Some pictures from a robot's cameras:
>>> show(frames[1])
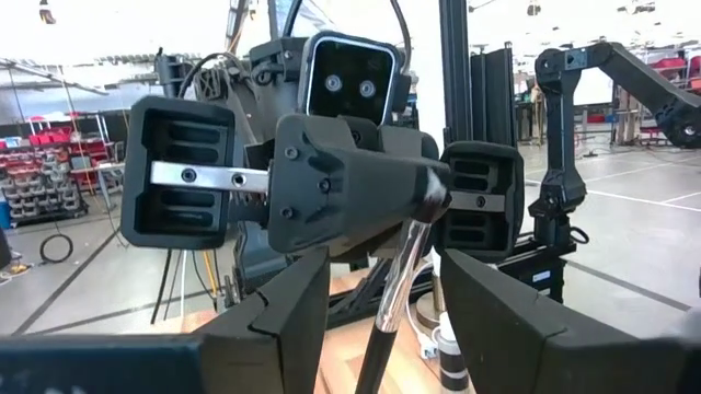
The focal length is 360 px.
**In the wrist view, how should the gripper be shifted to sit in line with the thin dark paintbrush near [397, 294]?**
right 4 mm, down 12 mm

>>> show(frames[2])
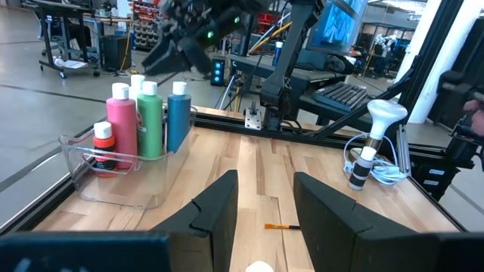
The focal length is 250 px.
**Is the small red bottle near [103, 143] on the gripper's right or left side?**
left

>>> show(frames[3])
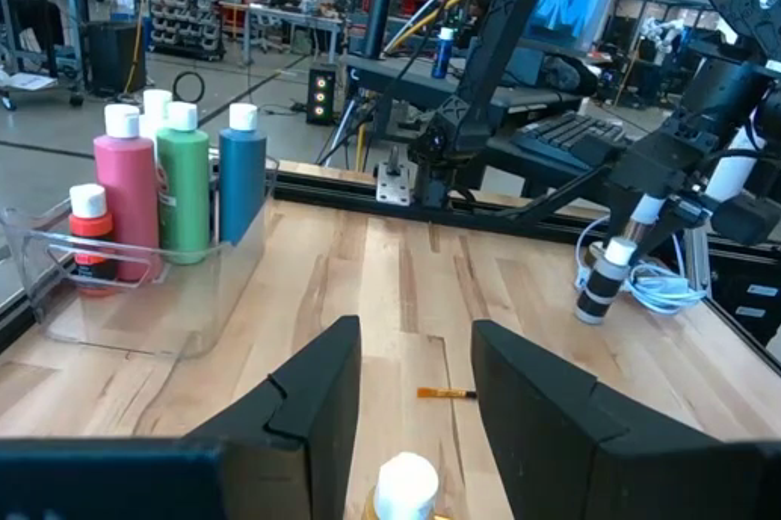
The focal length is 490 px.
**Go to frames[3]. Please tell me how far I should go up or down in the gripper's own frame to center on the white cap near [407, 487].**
down 115 mm

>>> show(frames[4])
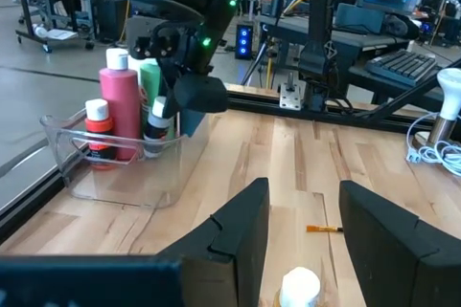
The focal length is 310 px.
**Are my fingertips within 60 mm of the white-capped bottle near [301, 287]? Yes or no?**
no

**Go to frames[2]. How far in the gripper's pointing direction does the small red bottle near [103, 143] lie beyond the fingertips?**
around 305 mm

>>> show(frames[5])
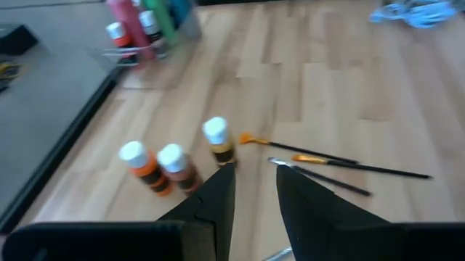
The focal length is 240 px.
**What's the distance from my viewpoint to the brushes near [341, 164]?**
around 328 mm

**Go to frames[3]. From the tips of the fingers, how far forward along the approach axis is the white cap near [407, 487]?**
around 70 mm

